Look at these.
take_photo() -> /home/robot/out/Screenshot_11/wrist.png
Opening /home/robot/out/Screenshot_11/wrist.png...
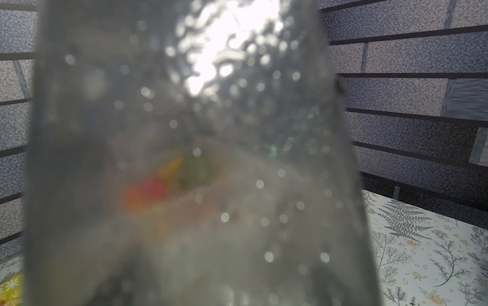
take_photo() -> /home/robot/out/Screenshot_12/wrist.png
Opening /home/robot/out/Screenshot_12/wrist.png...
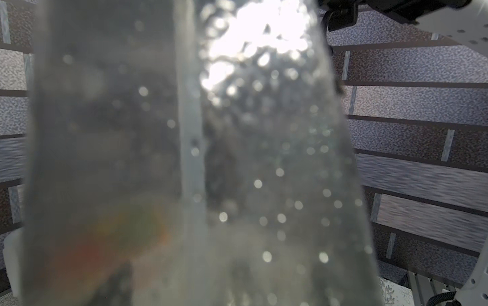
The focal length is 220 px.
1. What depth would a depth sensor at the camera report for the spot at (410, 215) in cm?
62.9 cm
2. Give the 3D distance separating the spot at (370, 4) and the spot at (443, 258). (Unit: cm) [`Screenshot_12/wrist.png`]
64.4 cm
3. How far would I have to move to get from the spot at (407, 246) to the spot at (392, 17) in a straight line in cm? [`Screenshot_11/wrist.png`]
48.5 cm
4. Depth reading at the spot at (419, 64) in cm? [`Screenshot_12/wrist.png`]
57.5 cm
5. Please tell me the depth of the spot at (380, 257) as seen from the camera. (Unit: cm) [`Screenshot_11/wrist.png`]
45.0 cm
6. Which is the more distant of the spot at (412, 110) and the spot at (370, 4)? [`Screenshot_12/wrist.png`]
the spot at (412, 110)
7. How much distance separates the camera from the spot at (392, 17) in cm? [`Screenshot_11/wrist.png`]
57.6 cm
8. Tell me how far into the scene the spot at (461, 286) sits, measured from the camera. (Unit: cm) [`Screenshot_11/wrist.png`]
39.9 cm
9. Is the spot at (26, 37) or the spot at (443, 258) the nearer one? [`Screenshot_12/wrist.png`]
the spot at (26, 37)
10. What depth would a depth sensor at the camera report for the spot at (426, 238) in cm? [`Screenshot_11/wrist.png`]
49.2 cm
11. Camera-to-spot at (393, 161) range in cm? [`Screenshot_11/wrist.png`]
66.2 cm
